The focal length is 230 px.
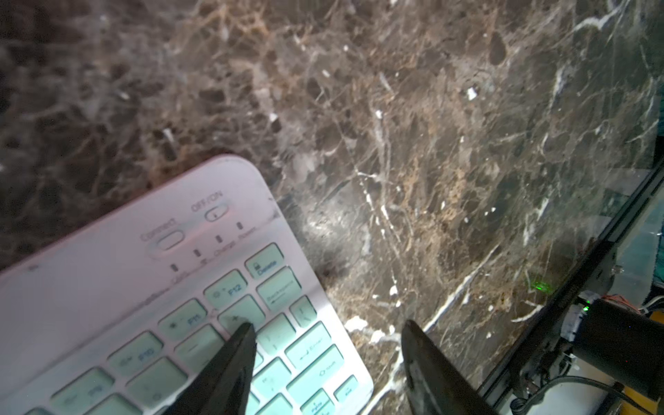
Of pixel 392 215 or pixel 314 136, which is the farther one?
pixel 392 215

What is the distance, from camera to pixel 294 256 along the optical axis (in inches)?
3.96

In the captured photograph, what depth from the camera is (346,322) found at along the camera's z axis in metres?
0.123

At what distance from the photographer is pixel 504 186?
16.3 cm

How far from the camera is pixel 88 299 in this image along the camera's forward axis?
0.241ft

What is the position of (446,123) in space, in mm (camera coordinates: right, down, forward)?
(65, -40, 127)

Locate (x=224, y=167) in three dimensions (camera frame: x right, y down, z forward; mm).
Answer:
(-36, -11, 83)

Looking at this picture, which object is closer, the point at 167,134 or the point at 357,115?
the point at 167,134

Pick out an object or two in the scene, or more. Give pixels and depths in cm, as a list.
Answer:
- mint keypad (107, 287): 7.5 cm

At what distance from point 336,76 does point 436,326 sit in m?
0.161

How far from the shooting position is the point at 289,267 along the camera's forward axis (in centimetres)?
10.0

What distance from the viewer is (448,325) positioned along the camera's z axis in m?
0.167

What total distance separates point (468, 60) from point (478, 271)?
13.3 centimetres

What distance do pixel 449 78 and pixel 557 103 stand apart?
118 millimetres

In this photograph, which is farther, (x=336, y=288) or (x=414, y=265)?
(x=414, y=265)

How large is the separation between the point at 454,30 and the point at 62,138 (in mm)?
160

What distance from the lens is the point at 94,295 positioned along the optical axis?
0.074m

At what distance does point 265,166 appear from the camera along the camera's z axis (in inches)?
3.52
